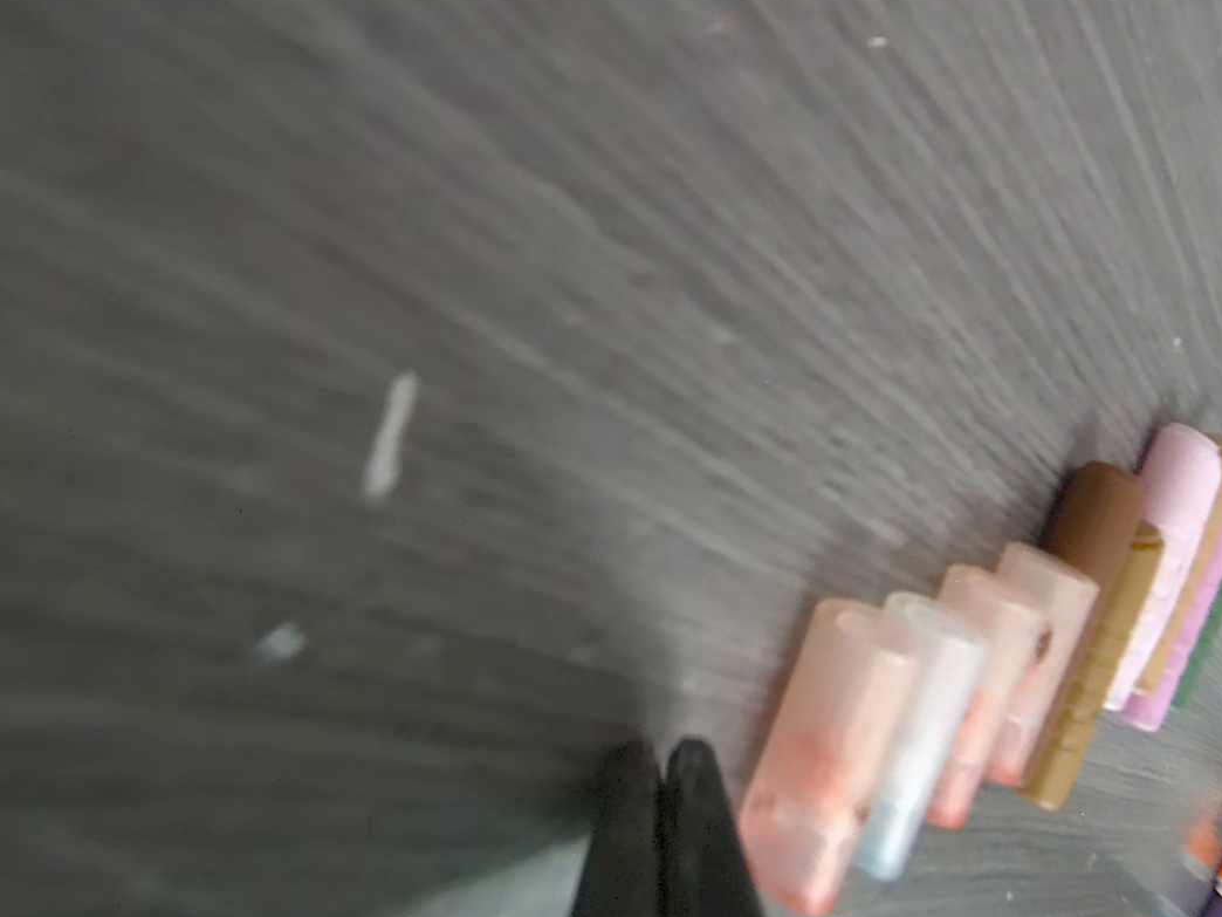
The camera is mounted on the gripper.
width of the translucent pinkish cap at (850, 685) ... 0.015 m
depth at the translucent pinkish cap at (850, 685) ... 0.104 m
